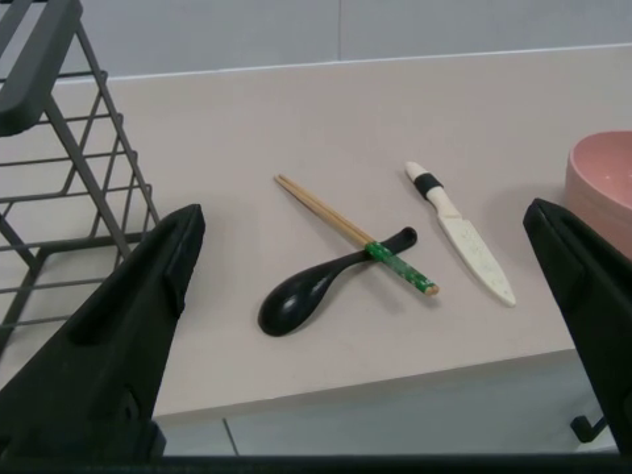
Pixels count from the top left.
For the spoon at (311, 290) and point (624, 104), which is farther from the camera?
point (624, 104)
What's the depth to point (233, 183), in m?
0.480 m
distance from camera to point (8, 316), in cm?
34.3 cm
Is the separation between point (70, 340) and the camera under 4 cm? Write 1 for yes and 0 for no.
0
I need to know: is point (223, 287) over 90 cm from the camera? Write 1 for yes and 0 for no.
0
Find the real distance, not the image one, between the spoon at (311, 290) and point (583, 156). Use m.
0.293 m
